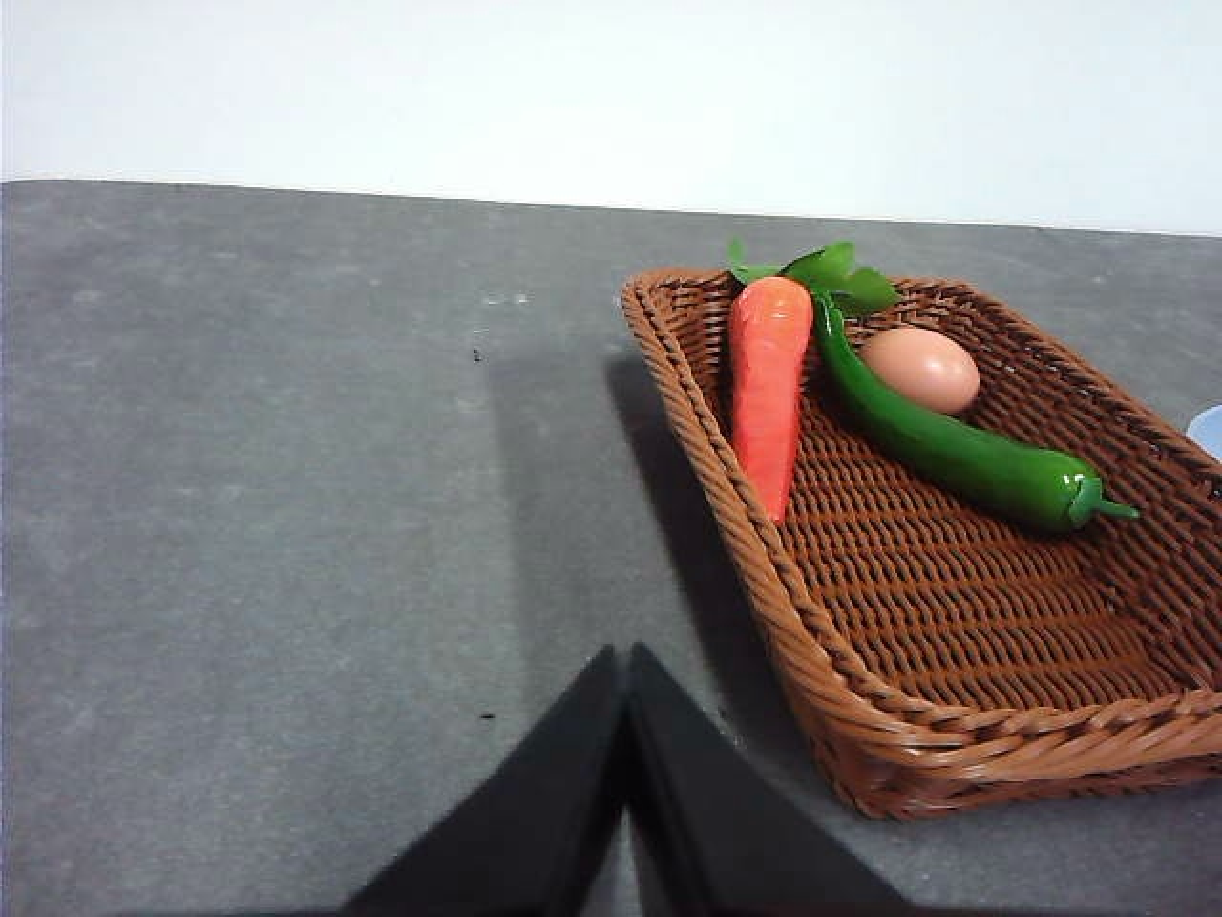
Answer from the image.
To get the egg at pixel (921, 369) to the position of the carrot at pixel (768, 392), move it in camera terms 8 centimetres to the left, 1 centimetre down and 5 centimetres back.
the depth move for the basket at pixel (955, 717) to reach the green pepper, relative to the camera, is farther
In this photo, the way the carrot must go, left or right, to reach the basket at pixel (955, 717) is right.
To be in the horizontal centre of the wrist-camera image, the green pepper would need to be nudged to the left.
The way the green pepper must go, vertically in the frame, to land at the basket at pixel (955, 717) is down.
